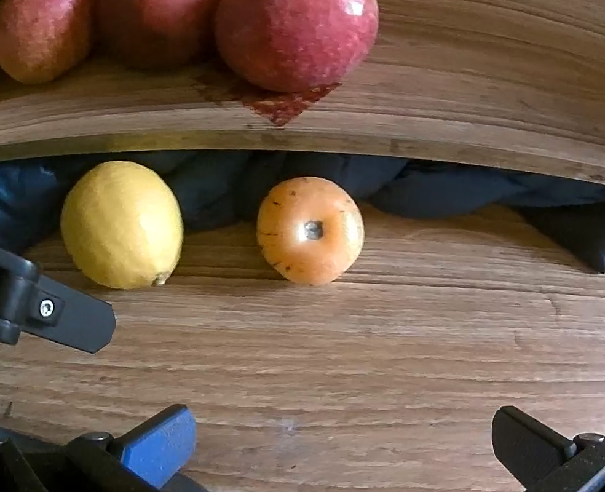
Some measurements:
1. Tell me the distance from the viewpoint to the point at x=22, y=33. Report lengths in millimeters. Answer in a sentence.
Looking through the camera, the point at x=22, y=33 is about 176mm away.
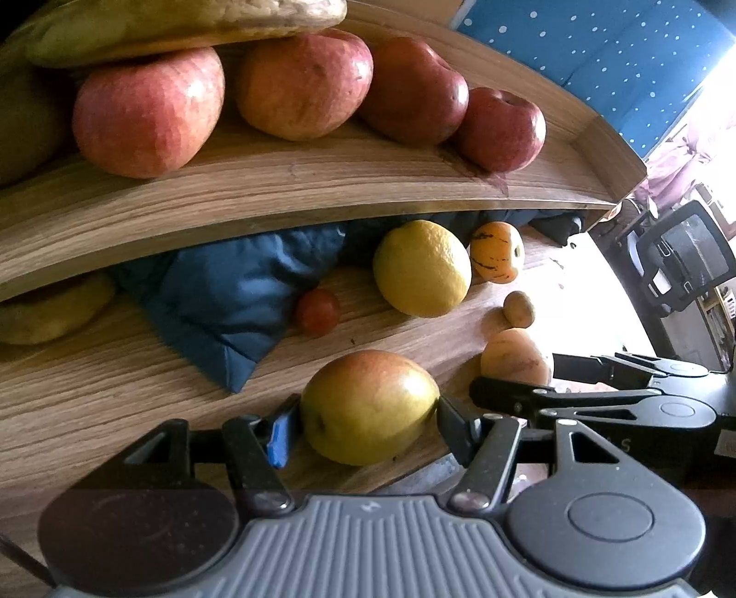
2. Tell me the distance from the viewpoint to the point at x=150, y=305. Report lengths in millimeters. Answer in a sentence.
Looking through the camera, the point at x=150, y=305 is about 135mm away.
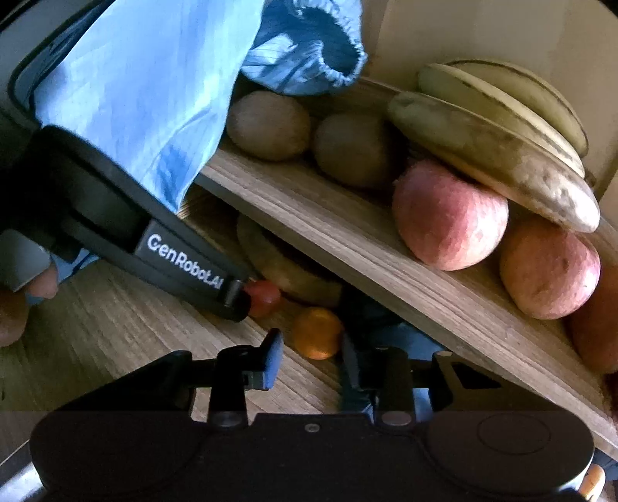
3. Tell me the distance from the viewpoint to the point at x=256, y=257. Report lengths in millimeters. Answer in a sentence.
Looking through the camera, the point at x=256, y=257 is about 197mm away.
